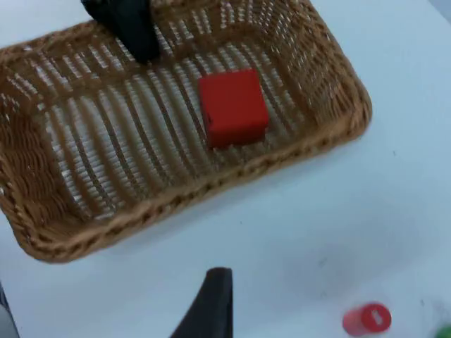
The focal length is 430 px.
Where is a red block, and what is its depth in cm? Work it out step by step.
Position in the image: (235, 110)
Edge pixels: (228, 72), (240, 144)
Apparent span = √((240 − 228)² + (144 − 72)²) = 73 px
Real span ≈ 8.1 cm
Distance = focal length × real span ÷ apparent span = 430 × 8.1 ÷ 73 = 47.7 cm
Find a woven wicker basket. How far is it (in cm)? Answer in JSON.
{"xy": [106, 155], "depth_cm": 50.2}
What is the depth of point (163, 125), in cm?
52.2
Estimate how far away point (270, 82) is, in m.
0.545
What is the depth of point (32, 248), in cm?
34.4
